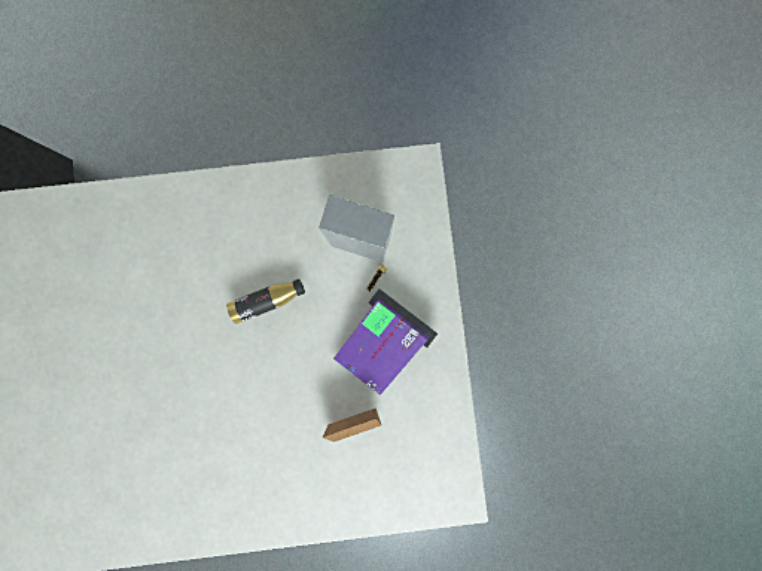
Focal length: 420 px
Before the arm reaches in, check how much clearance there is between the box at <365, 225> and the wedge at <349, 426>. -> approx. 273 millimetres
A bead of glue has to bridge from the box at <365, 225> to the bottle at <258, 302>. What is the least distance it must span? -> approx. 85 millimetres
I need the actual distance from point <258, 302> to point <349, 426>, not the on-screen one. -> approx. 269 millimetres
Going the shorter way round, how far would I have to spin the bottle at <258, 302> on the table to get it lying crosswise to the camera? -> approx. 22 deg
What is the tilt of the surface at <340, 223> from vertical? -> approx. 89 deg
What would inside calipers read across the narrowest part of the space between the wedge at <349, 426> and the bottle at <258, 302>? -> approx. 235 millimetres
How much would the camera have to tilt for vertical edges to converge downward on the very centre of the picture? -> approx. 3 deg
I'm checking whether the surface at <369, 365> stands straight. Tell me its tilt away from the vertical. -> approx. 67 deg
